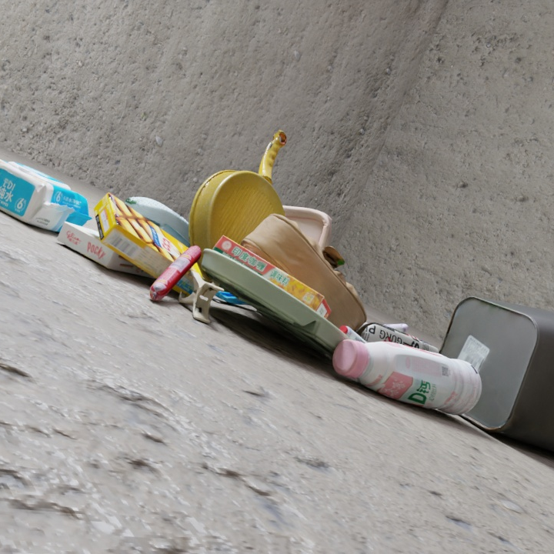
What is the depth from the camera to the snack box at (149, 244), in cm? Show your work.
Edges: (93, 209), (191, 275)
Real size across the view: about 14.3 cm
Size in pixels = sqrt((191 - 93)^2 + (275 - 209)^2) = 118 px
Focal length: about 710 px
Distance from the camera = focal length * real size / size in pixels = 710 * 14.3 / 118 = 86.0 cm
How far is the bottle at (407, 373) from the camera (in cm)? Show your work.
Edges: (332, 356), (481, 393)
Real size across the view: about 17.8 cm
Size in pixels = sqrt((481 - 332)^2 + (393 - 356)^2) = 154 px
Distance from the camera = focal length * real size / size in pixels = 710 * 17.8 / 154 = 82.1 cm
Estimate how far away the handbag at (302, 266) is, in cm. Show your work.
Edges: (258, 224), (366, 320)
Real size across the view: about 20.5 cm
Size in pixels = sqrt((366 - 258)^2 + (320 - 224)^2) = 144 px
Distance from the camera = focal length * real size / size in pixels = 710 * 20.5 / 144 = 101.1 cm
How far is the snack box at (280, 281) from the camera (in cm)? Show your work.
Edges: (218, 240), (330, 311)
Real size across the view: about 16.9 cm
Size in pixels = sqrt((330 - 218)^2 + (311 - 240)^2) = 133 px
Distance from the camera = focal length * real size / size in pixels = 710 * 16.9 / 133 = 90.2 cm
